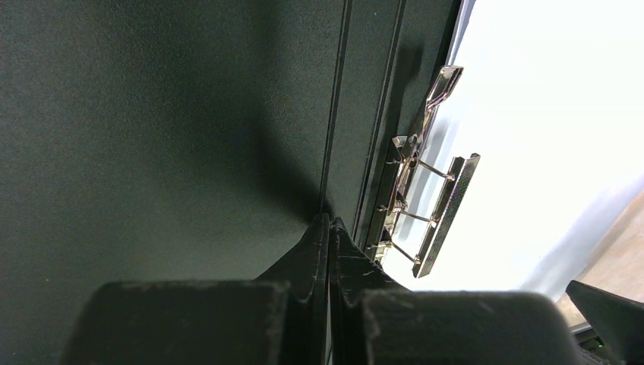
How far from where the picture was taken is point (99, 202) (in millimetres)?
111

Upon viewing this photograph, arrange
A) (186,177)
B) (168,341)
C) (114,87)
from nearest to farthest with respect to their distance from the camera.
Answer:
(168,341)
(114,87)
(186,177)

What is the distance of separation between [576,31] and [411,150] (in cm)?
9.1

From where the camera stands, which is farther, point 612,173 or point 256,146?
point 612,173

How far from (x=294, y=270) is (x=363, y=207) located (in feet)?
0.251

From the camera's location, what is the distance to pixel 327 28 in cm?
10.8

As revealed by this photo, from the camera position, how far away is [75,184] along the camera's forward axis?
0.345 ft

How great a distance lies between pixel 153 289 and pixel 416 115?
0.127 m

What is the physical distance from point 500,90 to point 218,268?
0.496ft

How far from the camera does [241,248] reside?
0.144 meters

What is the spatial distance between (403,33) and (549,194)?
0.536 feet

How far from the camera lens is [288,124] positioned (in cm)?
12.0

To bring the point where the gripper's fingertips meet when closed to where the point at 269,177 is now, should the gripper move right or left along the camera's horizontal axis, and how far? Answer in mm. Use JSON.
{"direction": "left", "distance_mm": 23}

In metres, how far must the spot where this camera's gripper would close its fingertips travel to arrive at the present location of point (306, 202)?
0.015

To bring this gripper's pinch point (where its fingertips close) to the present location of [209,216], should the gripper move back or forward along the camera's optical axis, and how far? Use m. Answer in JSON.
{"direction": "back", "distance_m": 0.020}

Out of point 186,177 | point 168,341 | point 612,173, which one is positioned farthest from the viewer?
point 612,173

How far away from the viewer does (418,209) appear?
0.171 meters

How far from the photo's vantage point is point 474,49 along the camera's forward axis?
0.434 feet

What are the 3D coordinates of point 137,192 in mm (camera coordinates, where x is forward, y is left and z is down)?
(114, 66, 3)

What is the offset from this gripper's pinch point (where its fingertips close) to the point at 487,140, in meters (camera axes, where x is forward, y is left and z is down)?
(0.015, -0.080, -0.040)

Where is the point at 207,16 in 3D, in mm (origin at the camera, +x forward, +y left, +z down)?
(92, 34, -47)

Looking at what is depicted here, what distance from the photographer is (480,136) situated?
0.527 feet

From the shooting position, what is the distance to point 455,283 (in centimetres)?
23.0

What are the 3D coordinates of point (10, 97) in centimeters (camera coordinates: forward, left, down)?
(8.7, 8.5, -2.3)

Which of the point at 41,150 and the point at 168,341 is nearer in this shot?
the point at 168,341
